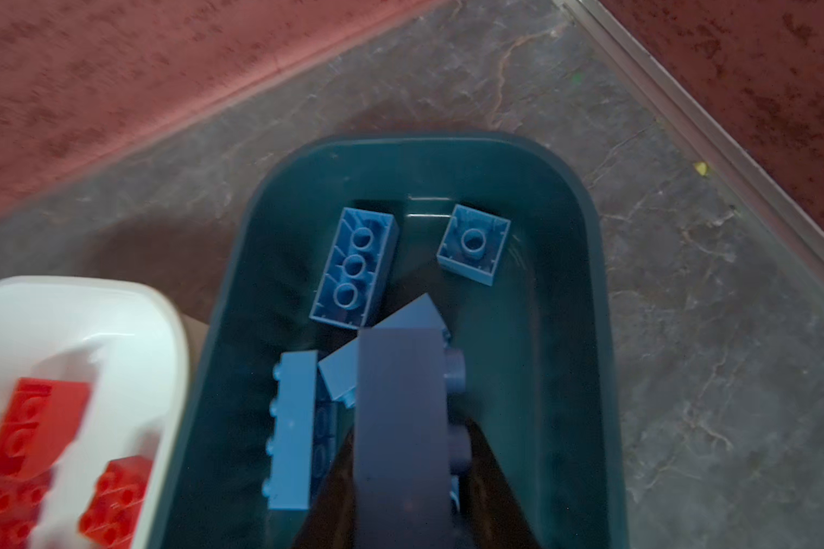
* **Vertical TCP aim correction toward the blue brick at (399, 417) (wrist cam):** up
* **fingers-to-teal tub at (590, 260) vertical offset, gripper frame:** up by 1.6 cm
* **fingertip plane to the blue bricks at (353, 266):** 12.1 cm
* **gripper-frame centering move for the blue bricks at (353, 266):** left by 2.8 cm / down by 2.1 cm
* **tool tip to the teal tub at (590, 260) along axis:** 6.2 cm
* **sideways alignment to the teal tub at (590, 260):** right by 7.4 cm
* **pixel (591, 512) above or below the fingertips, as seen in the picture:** below
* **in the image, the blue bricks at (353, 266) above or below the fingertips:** above
